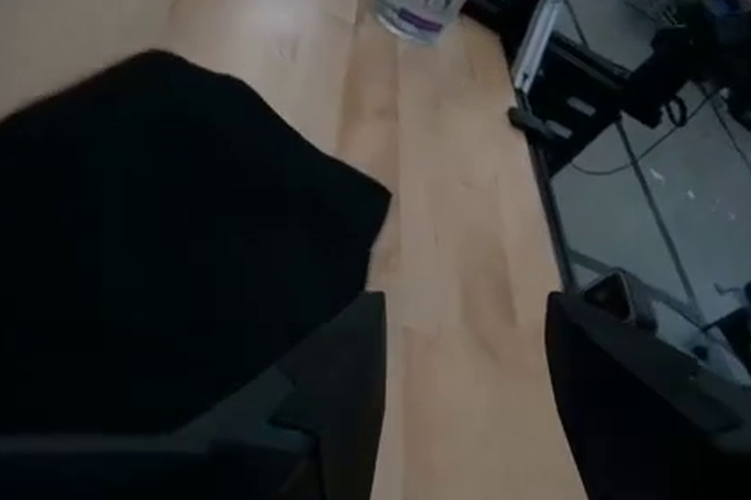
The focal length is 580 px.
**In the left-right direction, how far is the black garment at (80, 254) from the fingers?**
16.3cm to the left.

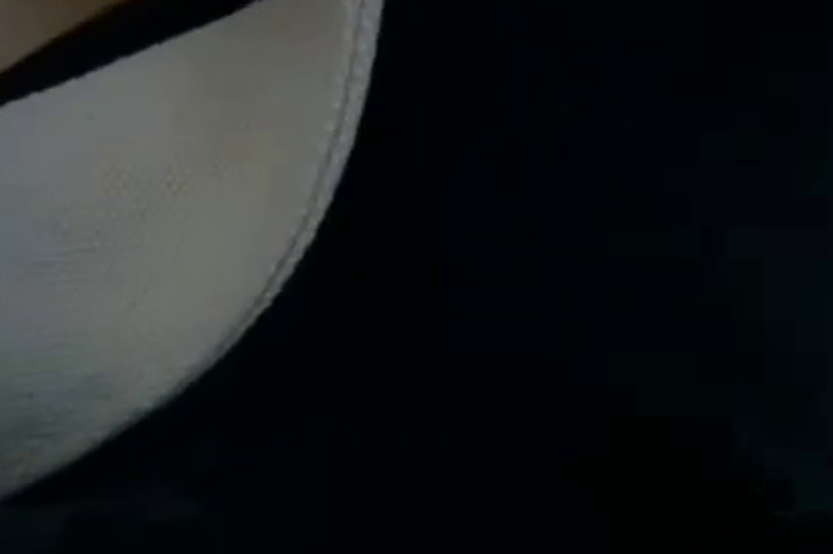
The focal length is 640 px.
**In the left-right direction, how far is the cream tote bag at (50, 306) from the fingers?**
5.9cm to the left.

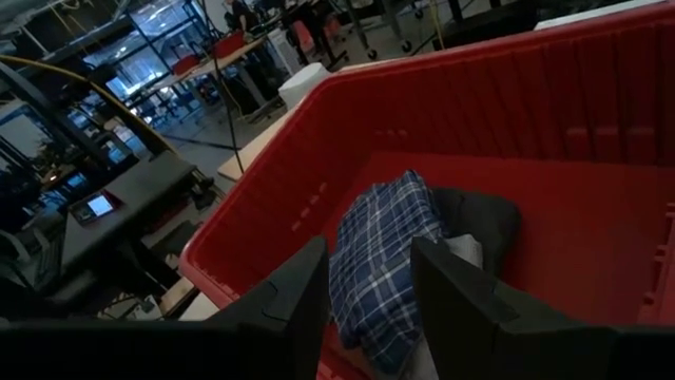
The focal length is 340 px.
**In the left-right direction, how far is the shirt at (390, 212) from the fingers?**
5.3cm to the right.

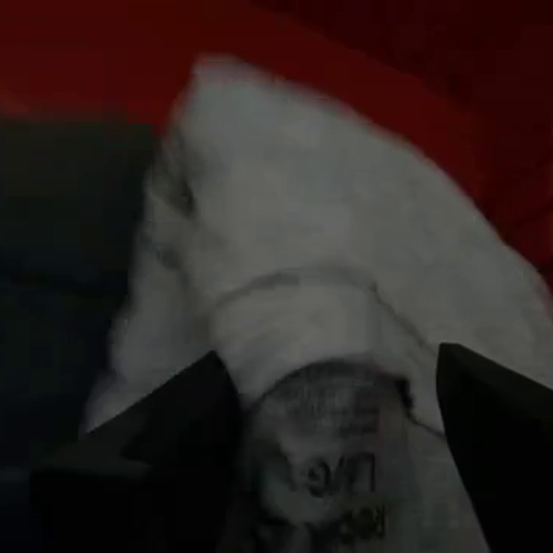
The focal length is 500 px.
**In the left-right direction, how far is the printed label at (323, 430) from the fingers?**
0.6cm to the left.

